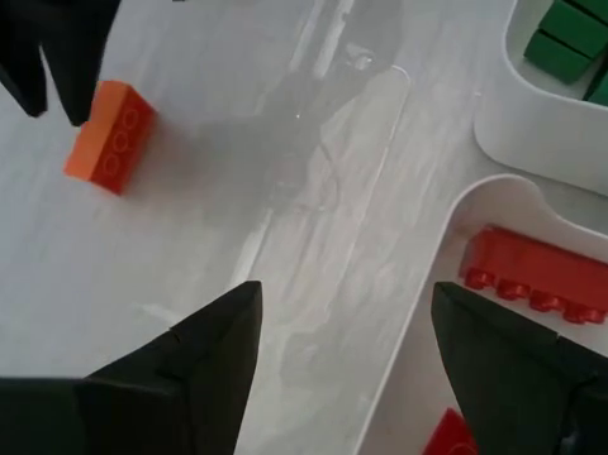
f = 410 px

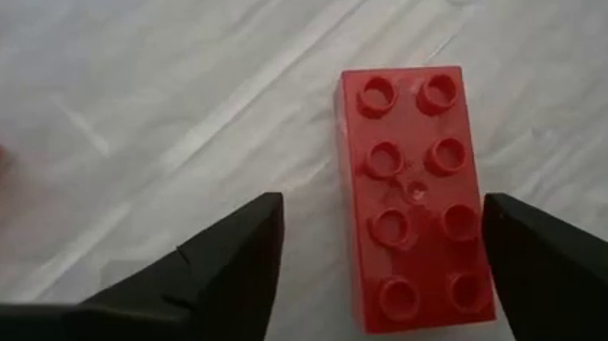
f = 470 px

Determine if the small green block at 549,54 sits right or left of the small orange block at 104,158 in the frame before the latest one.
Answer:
right
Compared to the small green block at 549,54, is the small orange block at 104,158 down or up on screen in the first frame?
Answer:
down
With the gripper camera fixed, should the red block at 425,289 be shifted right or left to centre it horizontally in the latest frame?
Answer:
left
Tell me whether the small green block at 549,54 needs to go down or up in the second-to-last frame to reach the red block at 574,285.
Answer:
down
